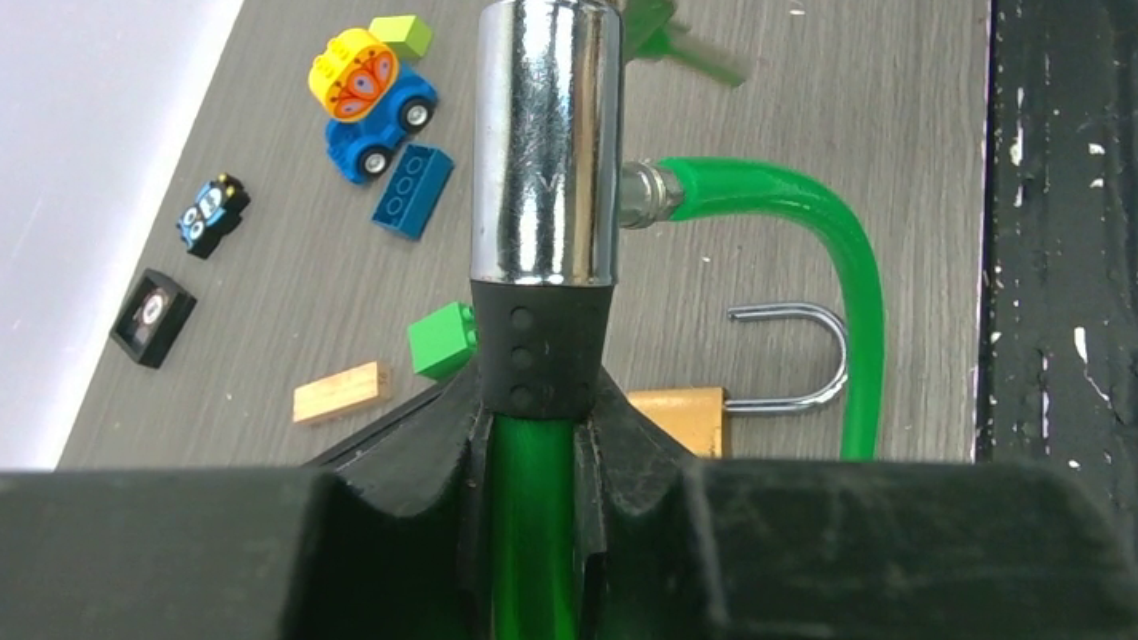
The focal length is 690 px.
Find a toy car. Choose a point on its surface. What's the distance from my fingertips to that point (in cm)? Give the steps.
Where the fingertips would meet: at (531, 358), depth: about 14.9 cm
Toy car: at (209, 219), depth: about 60.0 cm
Forward = object depth - fingertip depth = 60.0 - 14.9 = 45.1 cm
Right of the fingertips: about -29.0 cm
Down from the fingertips: about -6.6 cm
Straight-line distance = sqrt(forward^2 + right^2 + down^2) = sqrt(45.1^2 + (-29.0)^2 + (-6.6)^2) = 54.0 cm
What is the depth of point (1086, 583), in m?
0.031
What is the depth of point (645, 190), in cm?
11.4
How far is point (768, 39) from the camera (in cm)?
40.3
